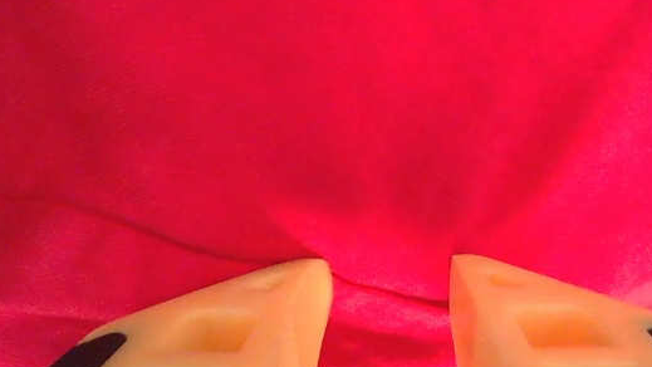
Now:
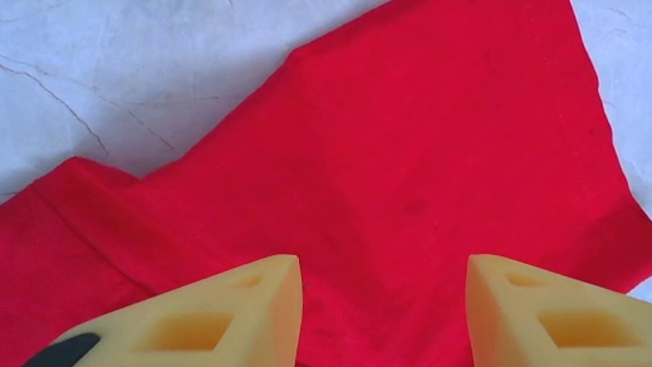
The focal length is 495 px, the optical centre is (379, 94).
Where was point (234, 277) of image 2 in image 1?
on the gripper
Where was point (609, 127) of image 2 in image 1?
out of view
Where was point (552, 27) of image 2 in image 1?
out of view
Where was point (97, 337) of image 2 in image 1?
on the gripper
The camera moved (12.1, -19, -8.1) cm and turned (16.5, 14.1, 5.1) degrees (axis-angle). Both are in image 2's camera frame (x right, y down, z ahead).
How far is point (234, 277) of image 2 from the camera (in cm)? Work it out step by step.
Same point in image 1: it moves with the camera, so can't triangulate
Depth ≈ 8.0 cm
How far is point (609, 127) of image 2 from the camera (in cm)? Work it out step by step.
Same point in image 1: out of view, so can't triangulate
Depth ≈ 21.5 cm
